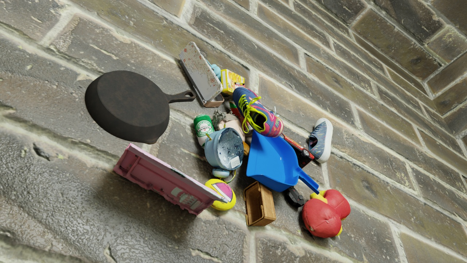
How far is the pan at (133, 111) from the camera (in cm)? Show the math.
Endpoints: (85, 102), (195, 95)
Physical span ≈ 31.0 cm
Apparent span = √((195 − 85)² + (102 − 95)²) = 110 px
Focal length ≈ 330 px
Distance = focal length × physical span ÷ apparent span = 330 × 31.0 ÷ 110 = 93.0 cm
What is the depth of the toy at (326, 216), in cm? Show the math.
Endpoints: (301, 211), (350, 211)
Physical span ≈ 15.1 cm
Apparent span = 350 − 301 = 49 px
Distance = focal length × physical span ÷ apparent span = 330 × 15.1 ÷ 49 = 101.7 cm
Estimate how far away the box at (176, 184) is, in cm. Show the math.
Endpoints: (127, 146), (225, 202)
Physical span ≈ 24.7 cm
Apparent span = √((225 − 127)² + (202 − 146)²) = 113 px
Distance = focal length × physical span ÷ apparent span = 330 × 24.7 ÷ 113 = 72.1 cm
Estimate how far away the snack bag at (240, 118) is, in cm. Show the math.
Endpoints: (230, 100), (251, 136)
Physical span ≈ 14.0 cm
Apparent span = √((251 − 230)² + (136 − 100)²) = 42 px
Distance = focal length × physical span ÷ apparent span = 330 × 14.0 ÷ 42 = 110.0 cm
